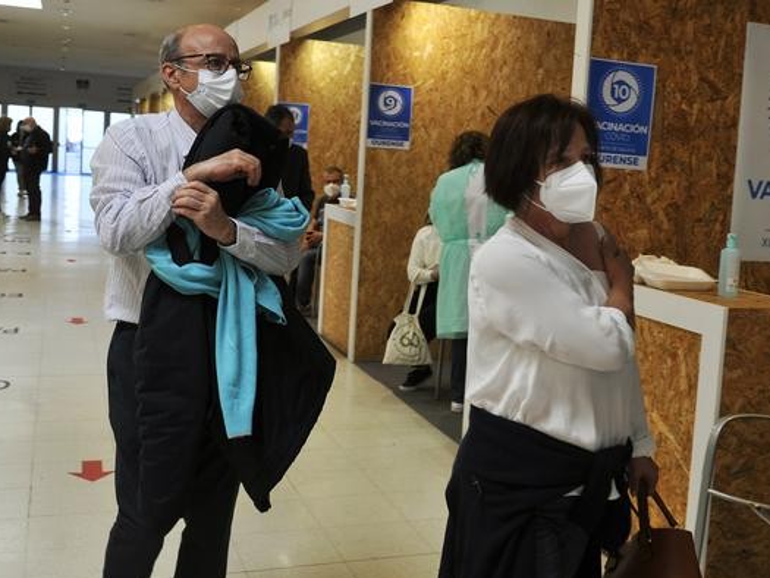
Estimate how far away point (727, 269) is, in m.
3.12
